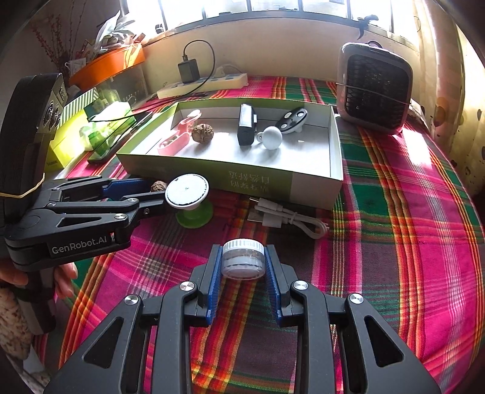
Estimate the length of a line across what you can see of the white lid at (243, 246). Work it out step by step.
True size ~ 2.4 cm
Edge pixels: (223, 246), (263, 247)
Size in the image = sqrt((263 - 223)**2 + (247 - 246)**2) = 40 px
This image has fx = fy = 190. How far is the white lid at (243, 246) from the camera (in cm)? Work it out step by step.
Distance = focal length * true size / size in the image = 190 * 2.4 / 40 = 11.4 cm
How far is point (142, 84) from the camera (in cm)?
48.5
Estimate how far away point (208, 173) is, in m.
0.158
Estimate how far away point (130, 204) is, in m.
0.103
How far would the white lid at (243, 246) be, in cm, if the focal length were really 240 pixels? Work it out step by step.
Distance = focal length * true size / size in the image = 240 * 2.4 / 40 = 14.4 cm
